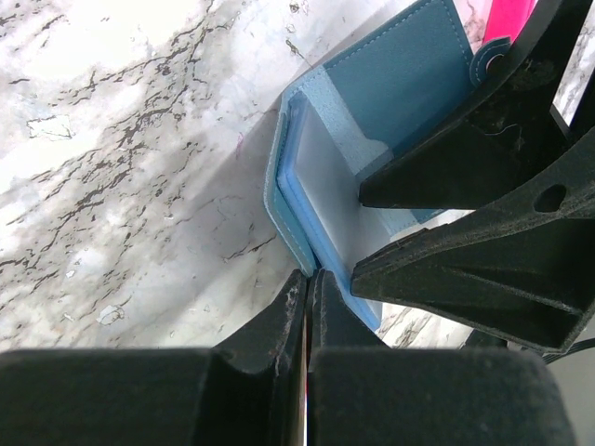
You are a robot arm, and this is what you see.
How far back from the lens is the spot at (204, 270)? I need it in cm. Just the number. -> 17.4
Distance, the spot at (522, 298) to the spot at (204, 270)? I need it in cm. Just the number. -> 12.6
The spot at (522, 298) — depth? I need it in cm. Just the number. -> 14.0
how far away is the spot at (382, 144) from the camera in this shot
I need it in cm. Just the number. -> 19.3
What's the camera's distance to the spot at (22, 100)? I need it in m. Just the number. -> 0.131
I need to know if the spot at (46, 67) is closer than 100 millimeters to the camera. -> no
